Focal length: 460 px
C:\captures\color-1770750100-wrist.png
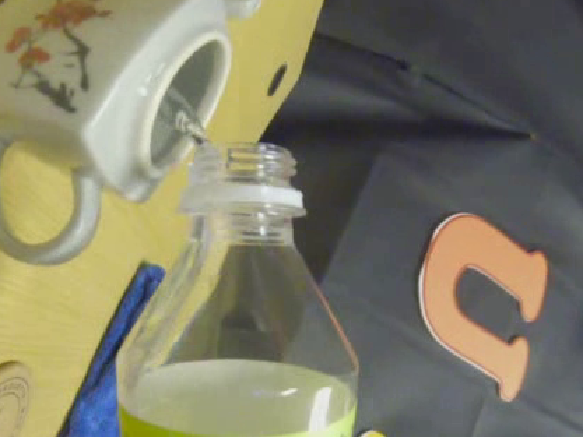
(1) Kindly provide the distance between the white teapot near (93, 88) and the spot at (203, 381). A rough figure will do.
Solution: 8 cm
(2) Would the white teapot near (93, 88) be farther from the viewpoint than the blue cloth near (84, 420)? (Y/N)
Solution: N
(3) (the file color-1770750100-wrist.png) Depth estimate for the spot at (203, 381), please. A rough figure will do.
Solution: 8 cm
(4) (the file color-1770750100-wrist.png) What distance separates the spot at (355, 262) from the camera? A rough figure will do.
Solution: 71 cm
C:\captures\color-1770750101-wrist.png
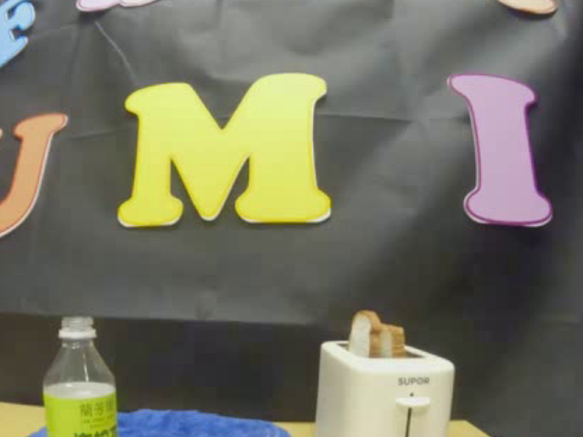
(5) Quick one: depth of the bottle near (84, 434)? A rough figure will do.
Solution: 28 cm
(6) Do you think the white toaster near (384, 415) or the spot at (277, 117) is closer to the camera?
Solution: The white toaster near (384, 415)
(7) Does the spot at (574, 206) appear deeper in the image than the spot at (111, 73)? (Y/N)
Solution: N
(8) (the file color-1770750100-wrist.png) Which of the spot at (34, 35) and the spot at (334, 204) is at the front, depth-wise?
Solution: The spot at (34, 35)
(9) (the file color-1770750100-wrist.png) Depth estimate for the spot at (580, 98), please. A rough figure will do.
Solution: 73 cm
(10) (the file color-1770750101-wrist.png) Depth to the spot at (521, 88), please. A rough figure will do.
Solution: 69 cm
